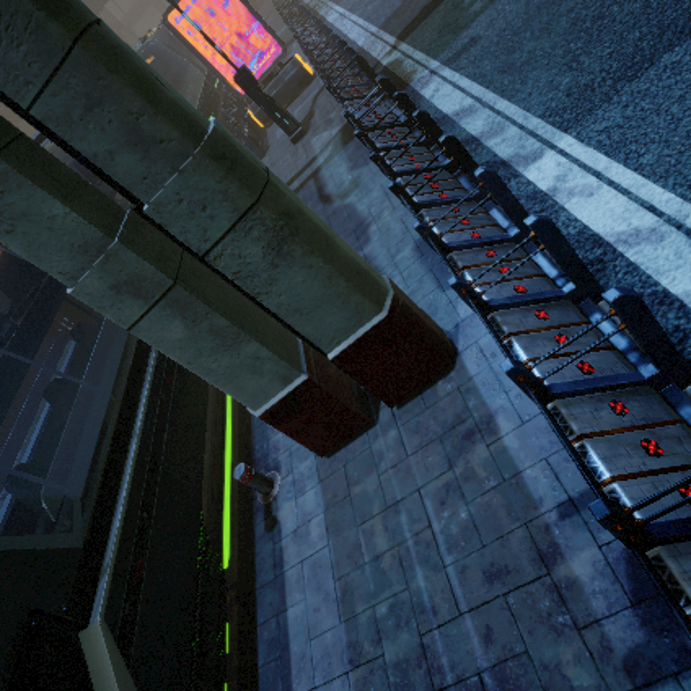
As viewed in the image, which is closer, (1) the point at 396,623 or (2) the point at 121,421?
(1) the point at 396,623

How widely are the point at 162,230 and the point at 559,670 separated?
4815mm

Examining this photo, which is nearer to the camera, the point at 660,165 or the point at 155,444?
the point at 660,165

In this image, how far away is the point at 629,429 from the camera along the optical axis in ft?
12.8

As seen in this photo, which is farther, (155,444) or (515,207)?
(155,444)

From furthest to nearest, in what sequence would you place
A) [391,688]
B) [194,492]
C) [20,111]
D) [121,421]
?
1. [194,492]
2. [121,421]
3. [391,688]
4. [20,111]

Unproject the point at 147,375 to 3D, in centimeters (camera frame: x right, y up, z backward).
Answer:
(-280, -41, -714)

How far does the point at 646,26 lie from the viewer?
712 centimetres

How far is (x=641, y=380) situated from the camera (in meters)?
4.20

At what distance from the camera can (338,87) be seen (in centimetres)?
1250

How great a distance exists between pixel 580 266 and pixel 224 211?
327 centimetres

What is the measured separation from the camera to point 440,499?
5288mm

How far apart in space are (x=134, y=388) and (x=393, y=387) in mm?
3494

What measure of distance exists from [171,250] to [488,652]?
446 centimetres

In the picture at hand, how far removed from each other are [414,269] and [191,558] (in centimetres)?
481

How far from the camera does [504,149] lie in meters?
7.77

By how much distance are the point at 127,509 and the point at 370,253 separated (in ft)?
17.5

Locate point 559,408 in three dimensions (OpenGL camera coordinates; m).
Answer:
(1.59, -0.46, -4.14)

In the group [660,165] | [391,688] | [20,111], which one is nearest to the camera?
[20,111]

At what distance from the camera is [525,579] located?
173 inches

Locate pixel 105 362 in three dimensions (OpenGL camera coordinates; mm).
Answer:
(-3391, -233, -7056)

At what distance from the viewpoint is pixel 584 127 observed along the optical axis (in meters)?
6.85

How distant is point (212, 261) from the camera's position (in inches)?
185
